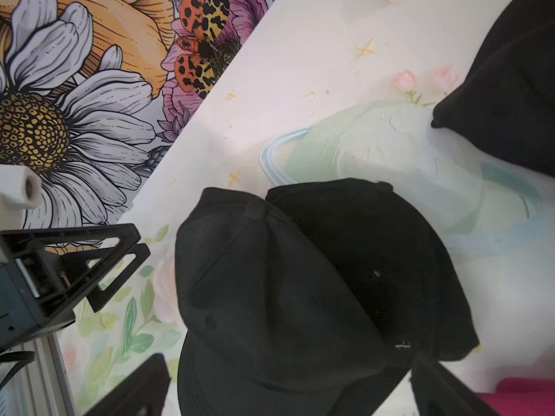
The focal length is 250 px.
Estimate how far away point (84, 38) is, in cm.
31.6
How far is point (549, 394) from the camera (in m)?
0.136
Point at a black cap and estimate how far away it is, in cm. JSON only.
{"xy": [299, 346], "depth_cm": 15.6}
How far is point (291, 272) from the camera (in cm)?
17.0
